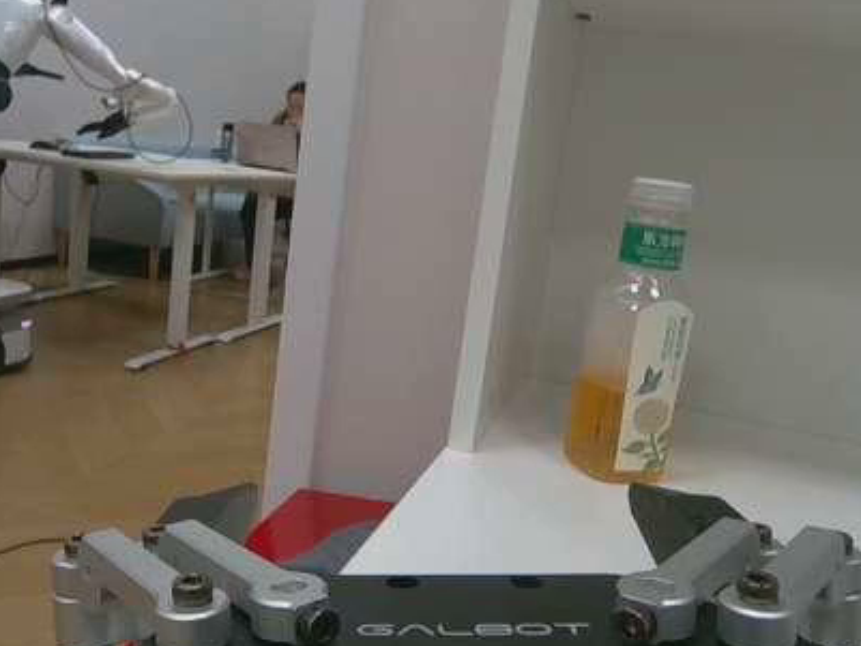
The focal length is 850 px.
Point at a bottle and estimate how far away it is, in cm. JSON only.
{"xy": [640, 318], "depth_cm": 54.2}
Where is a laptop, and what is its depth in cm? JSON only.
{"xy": [263, 144], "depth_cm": 442.7}
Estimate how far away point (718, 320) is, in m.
0.754
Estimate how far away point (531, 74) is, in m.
0.555
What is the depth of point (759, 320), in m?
0.743
